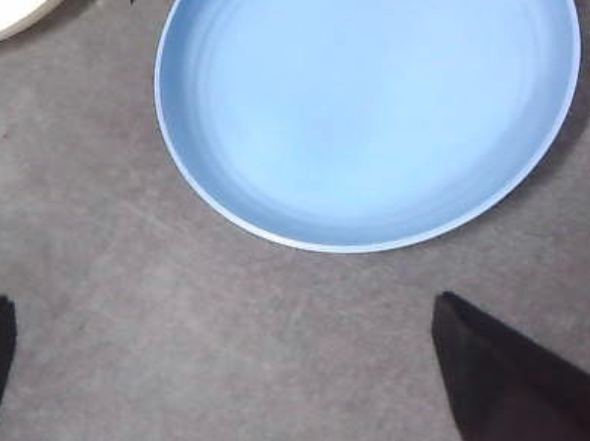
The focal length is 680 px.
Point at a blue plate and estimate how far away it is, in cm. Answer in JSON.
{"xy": [369, 62], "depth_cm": 34.5}
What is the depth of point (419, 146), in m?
0.321
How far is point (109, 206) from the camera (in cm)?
36.5
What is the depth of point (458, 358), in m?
0.110
